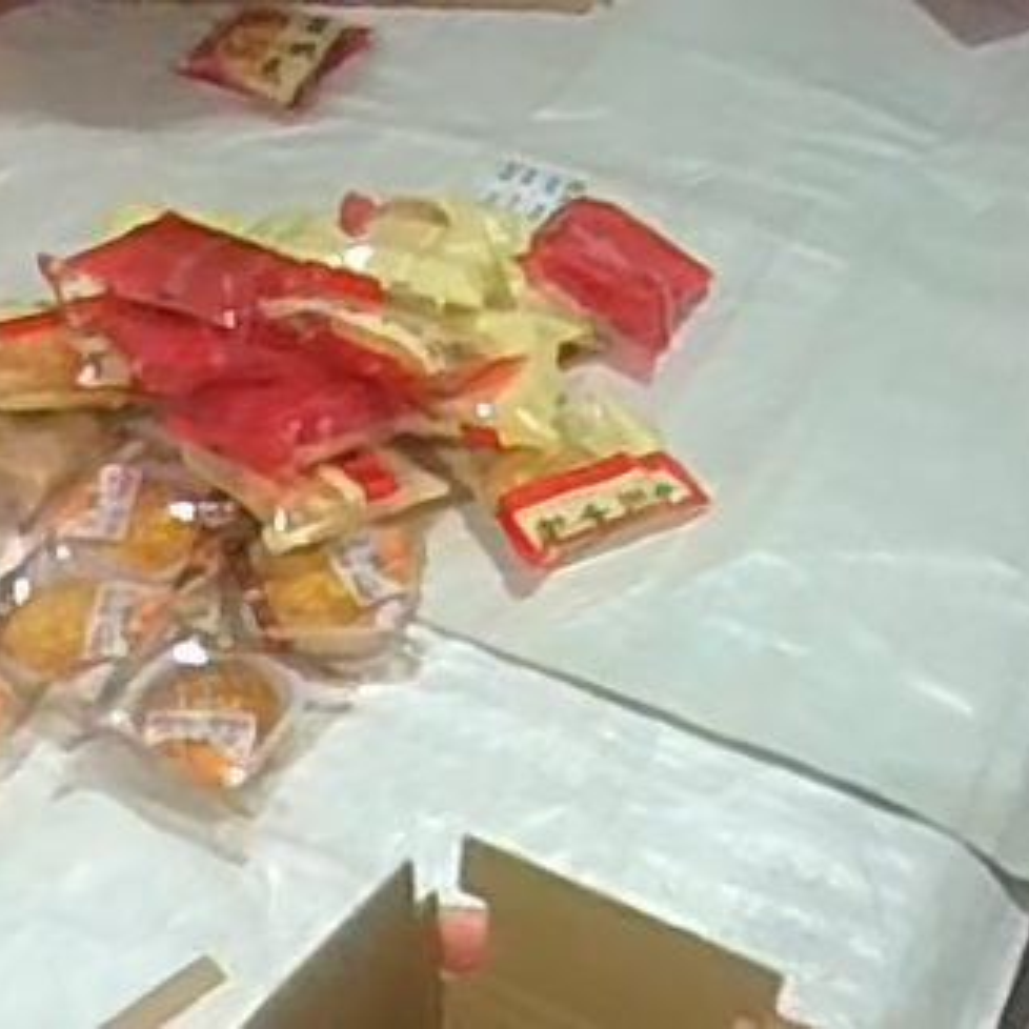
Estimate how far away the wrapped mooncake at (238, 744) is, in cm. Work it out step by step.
Edge pixels: (291, 666), (169, 826)
Real span ≈ 10.3 cm
Span in the image = √((291 − 169)² + (826 − 666)²) = 201 px
Focal length ≈ 1860 px
Depth = focal length × real span / span in the image = 1860 × 10.3 / 201 = 95.3 cm
